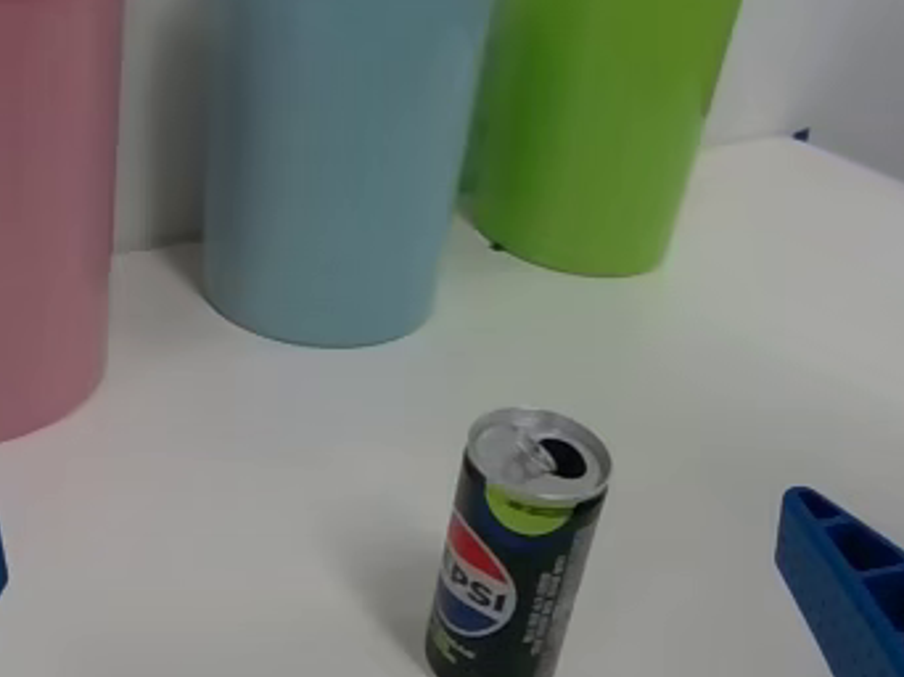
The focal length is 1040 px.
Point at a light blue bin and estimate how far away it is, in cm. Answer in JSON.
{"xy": [339, 85], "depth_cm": 53.8}
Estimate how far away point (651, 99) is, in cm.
68.6
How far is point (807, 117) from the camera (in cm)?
111.2
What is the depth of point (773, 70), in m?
1.034
